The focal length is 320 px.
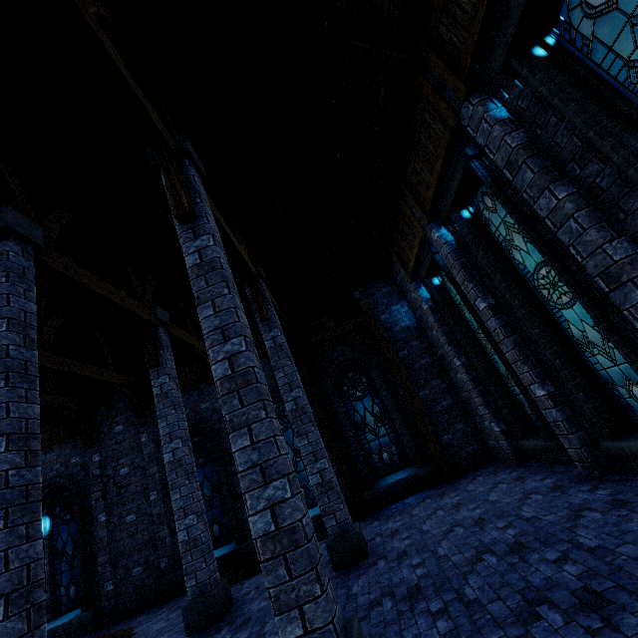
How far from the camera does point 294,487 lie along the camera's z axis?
327 centimetres

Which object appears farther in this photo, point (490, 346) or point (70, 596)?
point (70, 596)

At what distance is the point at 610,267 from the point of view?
3668mm

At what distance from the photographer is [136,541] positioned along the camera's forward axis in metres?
10.2

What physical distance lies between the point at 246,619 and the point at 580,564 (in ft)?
17.8

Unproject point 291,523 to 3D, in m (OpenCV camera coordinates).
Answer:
(-0.26, 1.96, 3.05)

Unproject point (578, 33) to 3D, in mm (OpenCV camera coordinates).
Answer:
(2848, -3132, 3498)

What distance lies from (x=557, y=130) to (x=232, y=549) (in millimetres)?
12077

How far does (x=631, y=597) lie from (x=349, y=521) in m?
4.62

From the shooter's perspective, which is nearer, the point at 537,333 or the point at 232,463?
the point at 537,333

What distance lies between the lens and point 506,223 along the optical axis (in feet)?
18.9

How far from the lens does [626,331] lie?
4.10 meters

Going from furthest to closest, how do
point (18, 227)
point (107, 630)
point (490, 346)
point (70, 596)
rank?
1. point (70, 596)
2. point (107, 630)
3. point (490, 346)
4. point (18, 227)

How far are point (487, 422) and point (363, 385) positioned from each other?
4.04 m

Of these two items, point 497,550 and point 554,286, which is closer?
point 497,550

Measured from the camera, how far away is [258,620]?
214 inches

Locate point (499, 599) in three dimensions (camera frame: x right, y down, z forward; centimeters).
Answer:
(192, 298, 339)

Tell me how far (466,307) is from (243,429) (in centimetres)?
713

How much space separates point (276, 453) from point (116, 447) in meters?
11.0

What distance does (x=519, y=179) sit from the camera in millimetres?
4418

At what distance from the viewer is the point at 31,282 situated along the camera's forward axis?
5.04 metres

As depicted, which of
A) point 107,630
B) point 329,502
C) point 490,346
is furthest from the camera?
point 107,630

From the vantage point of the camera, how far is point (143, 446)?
36.8 feet
